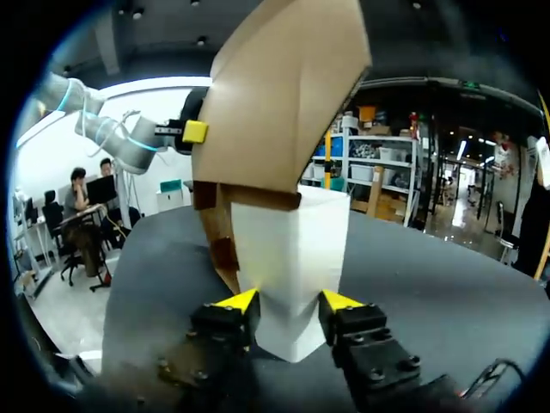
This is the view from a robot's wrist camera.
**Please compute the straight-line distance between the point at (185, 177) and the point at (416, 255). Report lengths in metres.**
about 3.003 m

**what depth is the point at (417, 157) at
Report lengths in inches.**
about 77.3 in

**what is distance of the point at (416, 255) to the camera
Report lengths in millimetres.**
about 301 mm

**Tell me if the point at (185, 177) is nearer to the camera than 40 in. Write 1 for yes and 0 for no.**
0

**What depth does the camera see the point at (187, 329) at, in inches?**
about 5.7 in

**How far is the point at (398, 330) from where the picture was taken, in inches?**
about 5.6 in

